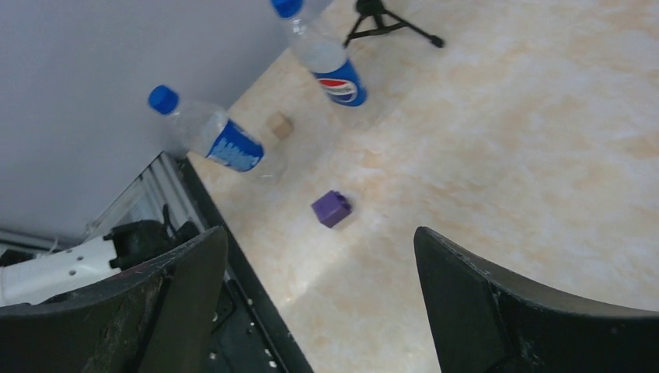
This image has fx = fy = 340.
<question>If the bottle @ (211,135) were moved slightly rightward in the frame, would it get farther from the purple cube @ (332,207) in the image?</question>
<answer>No.</answer>
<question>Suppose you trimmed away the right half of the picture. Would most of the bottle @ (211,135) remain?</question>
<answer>Yes.</answer>
